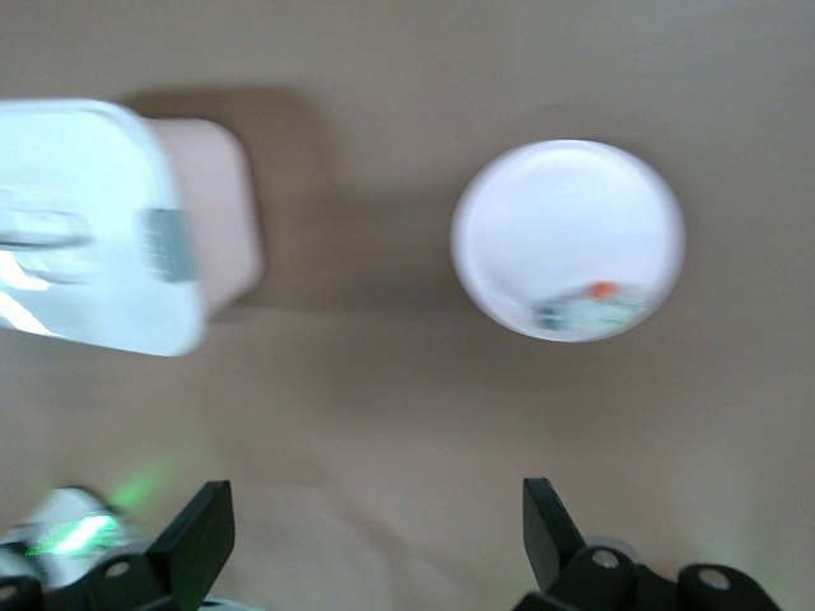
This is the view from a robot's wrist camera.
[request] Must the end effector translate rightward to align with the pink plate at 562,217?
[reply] Yes
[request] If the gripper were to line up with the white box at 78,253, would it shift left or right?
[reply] Left
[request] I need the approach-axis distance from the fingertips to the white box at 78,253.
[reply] 31.4 cm
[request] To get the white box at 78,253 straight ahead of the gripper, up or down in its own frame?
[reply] Up
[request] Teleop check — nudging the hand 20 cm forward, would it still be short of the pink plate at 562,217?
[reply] Yes
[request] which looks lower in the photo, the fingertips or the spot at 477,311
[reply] The fingertips
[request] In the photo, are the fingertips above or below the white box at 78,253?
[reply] Below
